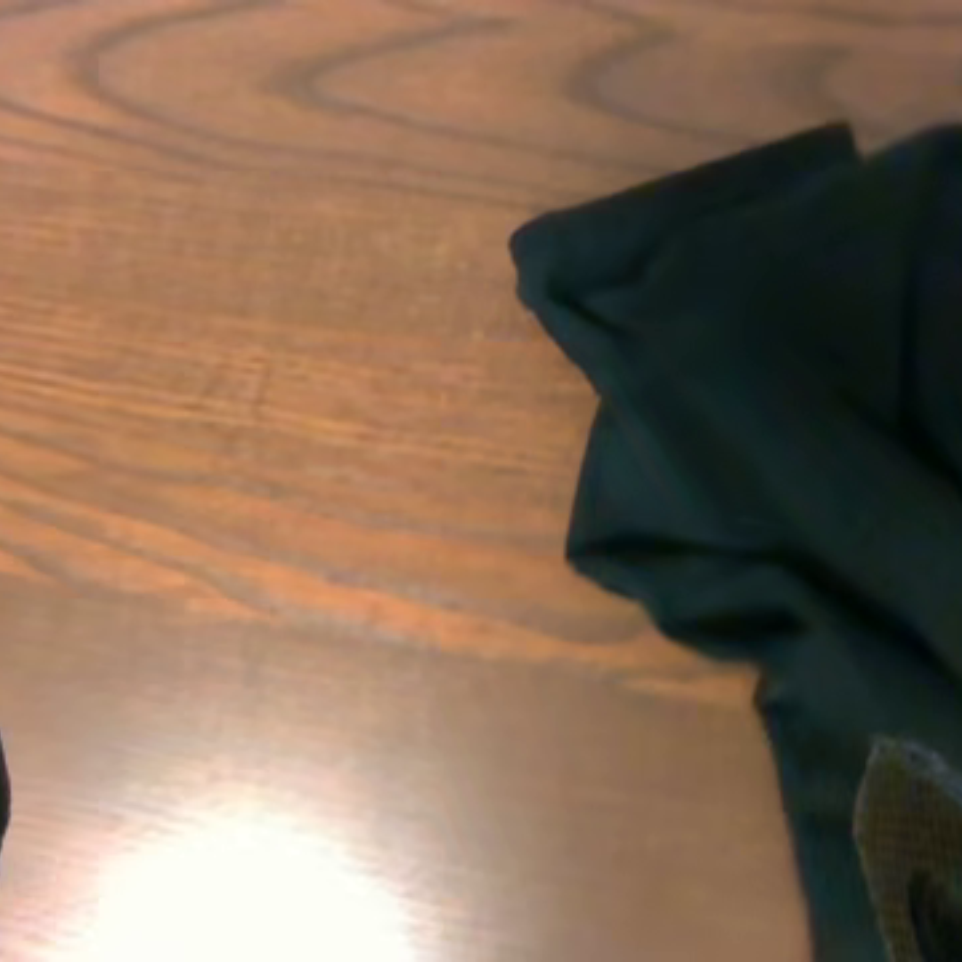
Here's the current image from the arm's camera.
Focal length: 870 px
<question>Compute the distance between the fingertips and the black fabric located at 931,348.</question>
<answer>30.6 centimeters.</answer>
